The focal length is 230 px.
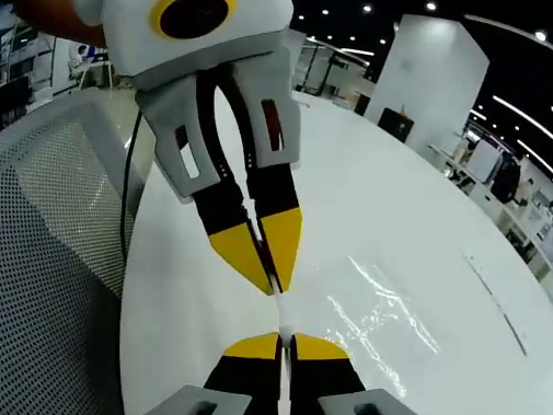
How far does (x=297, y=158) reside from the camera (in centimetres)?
11.4

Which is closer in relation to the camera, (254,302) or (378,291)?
(254,302)

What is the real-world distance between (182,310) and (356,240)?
24.3 centimetres

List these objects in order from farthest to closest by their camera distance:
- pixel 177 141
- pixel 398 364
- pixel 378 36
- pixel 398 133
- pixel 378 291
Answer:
pixel 378 36 > pixel 398 133 > pixel 378 291 > pixel 398 364 > pixel 177 141

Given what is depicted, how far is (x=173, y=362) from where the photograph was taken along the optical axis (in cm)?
13.0

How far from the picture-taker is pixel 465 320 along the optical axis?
229 millimetres

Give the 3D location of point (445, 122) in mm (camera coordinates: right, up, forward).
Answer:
(1956, 1043, 2061)

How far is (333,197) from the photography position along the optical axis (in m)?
0.39

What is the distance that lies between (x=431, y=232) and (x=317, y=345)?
0.45 meters

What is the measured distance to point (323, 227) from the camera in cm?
31.6

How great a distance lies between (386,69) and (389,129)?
99.8 centimetres

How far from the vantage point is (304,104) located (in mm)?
1142

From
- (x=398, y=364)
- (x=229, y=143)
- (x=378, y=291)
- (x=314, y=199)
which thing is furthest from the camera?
(x=229, y=143)

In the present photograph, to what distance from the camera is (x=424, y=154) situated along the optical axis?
2239 millimetres

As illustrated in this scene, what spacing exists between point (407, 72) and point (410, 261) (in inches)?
112.76

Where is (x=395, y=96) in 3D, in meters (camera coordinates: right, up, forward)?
(1.438, 1.381, 2.338)

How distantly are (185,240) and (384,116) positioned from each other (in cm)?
270.4

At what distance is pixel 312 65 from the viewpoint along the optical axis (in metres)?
5.21

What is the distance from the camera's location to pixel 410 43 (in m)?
2.01

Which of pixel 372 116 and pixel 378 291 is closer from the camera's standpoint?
pixel 378 291

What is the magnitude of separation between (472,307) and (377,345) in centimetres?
23.8

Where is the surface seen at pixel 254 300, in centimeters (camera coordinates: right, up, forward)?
(-2.0, -8.4, 19.8)

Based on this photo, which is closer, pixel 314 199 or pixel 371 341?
pixel 371 341
